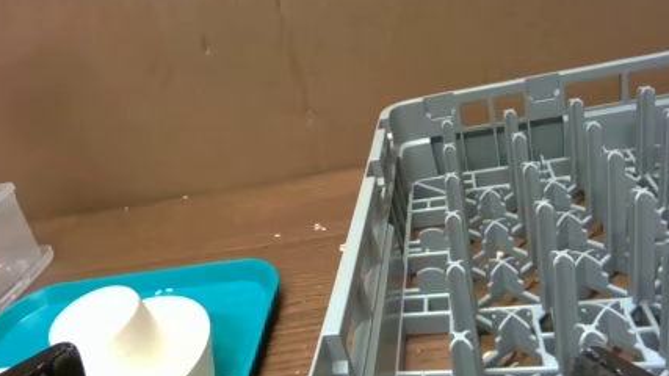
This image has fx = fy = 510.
Report the point-to-point distance between the surface at (130, 216) and the surface at (281, 348). 40.4 centimeters
Is the surface at (63, 179) more than 200 centimeters from where the picture was taken? Reply YES or NO. NO
distance camera the surface at (502, 331) 30.6 centimeters
Guess how far the surface at (281, 348) is from the lens. 38.3 centimeters
What is the distance between the surface at (433, 11) and the surface at (133, 57), measured point to point? 36.6 centimeters
How far does the camera sit from the surface at (133, 57)? 62.7 centimeters
Would the surface at (464, 10) be farther from the viewpoint than the surface at (130, 216)? Reply YES or NO. NO
Can you tell how far the surface at (433, 11) is from the camera? 55.1 centimeters
